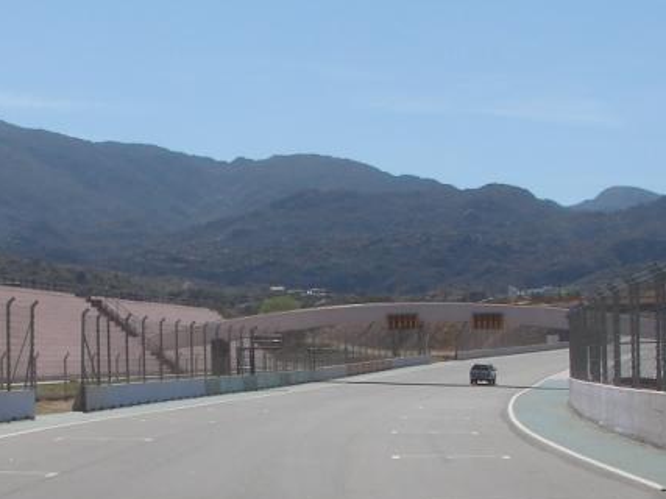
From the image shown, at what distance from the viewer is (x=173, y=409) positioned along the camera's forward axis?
43681mm

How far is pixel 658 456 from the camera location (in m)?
23.2

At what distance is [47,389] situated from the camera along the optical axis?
54.2 meters

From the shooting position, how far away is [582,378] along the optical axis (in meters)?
42.0

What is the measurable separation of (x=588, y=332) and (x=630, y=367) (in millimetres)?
7637

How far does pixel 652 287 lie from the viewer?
26201 millimetres

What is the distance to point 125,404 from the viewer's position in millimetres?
47090

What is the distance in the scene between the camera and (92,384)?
46.9 metres

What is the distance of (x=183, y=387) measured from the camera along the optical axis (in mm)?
55179

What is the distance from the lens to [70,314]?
242 feet

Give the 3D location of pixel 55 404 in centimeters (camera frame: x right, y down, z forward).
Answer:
(-944, 527, 4774)

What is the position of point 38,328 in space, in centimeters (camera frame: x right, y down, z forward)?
(-1362, 361, 6497)

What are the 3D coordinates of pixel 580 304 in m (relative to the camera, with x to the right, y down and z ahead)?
(6.93, 1.59, 41.17)
